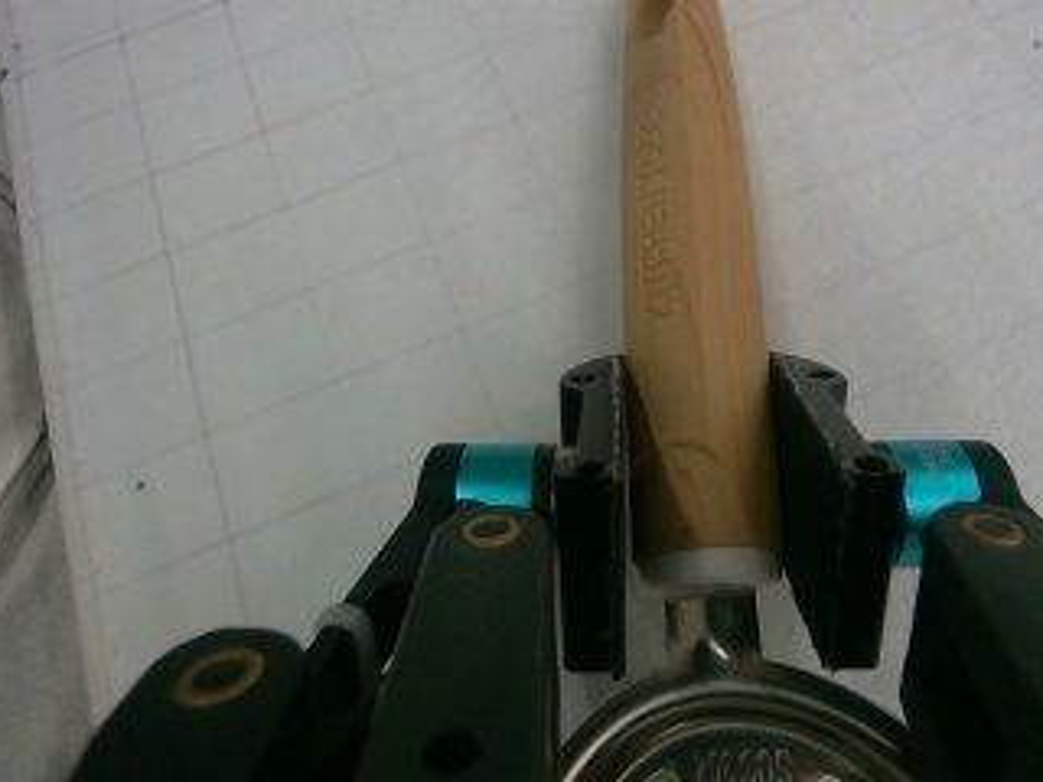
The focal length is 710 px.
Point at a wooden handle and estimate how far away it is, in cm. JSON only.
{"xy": [692, 285], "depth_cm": 9.2}
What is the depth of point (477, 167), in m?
0.135
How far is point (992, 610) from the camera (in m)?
0.056
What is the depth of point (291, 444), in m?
0.120
